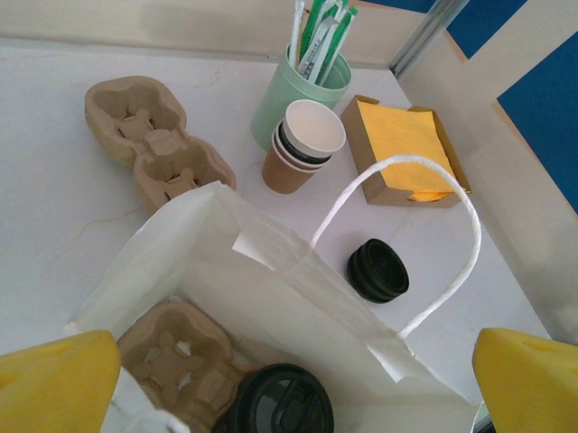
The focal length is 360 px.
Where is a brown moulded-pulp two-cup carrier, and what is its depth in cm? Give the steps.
Pixel: (135, 117)
Endpoints: (124, 164), (185, 122)
Apparent size = sqrt((185 - 124)^2 + (164 - 122)^2) = 74 px
True size: about 9.2 cm
Distance from the camera = focal length * true size / apparent size = 360 * 9.2 / 74 = 44.8 cm
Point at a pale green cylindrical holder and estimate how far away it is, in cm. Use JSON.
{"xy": [287, 87], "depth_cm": 48.9}
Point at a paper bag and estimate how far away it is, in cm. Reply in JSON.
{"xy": [209, 250], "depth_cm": 28.0}
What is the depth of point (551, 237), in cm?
68.5
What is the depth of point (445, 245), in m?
0.65
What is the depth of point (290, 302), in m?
0.28
